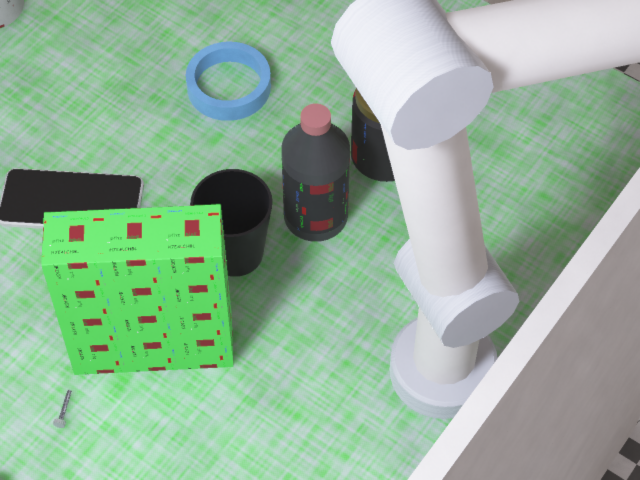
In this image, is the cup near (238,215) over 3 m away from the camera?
No.
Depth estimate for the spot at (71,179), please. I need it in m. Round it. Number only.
1.6
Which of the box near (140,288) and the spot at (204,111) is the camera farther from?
spot at (204,111)
